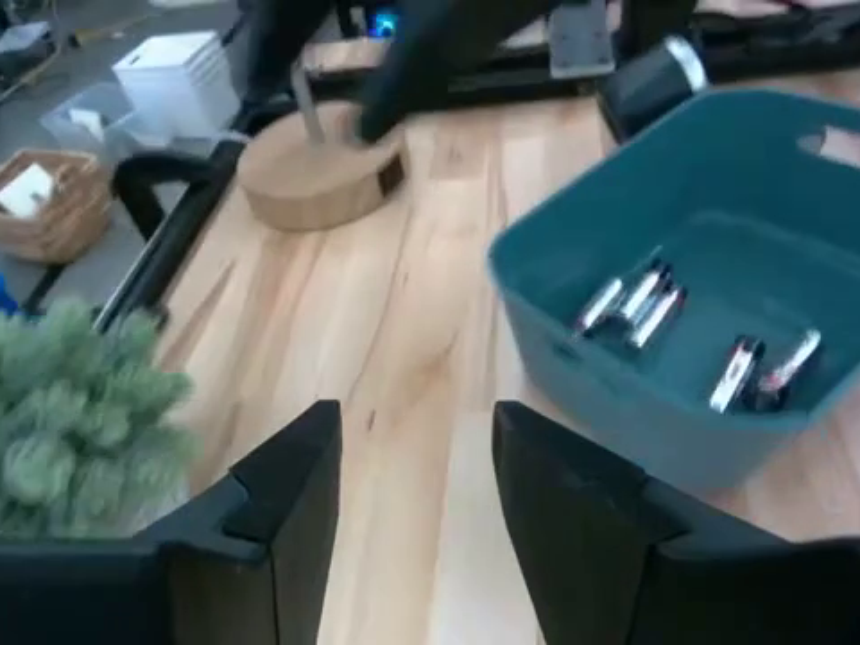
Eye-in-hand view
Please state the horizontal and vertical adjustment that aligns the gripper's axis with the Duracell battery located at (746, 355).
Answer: right by 174 millimetres and down by 53 millimetres
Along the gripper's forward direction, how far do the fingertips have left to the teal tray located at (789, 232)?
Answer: about 230 millimetres
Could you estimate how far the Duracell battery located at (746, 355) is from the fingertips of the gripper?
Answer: about 245 millimetres
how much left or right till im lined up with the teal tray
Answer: right by 229 millimetres
